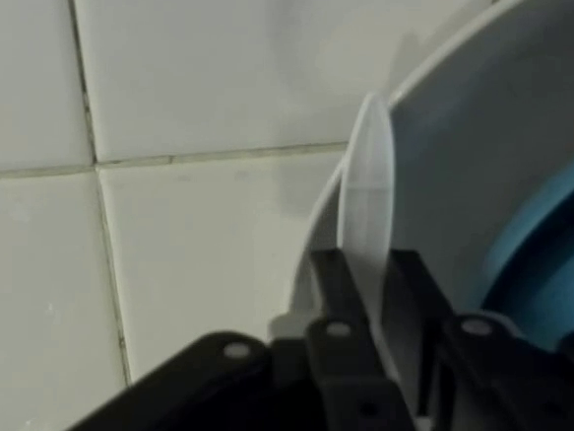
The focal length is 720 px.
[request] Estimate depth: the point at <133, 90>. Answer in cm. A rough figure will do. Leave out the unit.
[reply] 19
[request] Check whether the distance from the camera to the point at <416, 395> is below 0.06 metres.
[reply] no
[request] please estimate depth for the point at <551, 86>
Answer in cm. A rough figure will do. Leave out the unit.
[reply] 20
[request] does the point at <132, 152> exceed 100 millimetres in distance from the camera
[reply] yes
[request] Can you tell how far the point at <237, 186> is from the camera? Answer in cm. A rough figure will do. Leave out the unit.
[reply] 21
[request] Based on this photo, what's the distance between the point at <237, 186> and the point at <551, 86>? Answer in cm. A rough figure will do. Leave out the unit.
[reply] 9
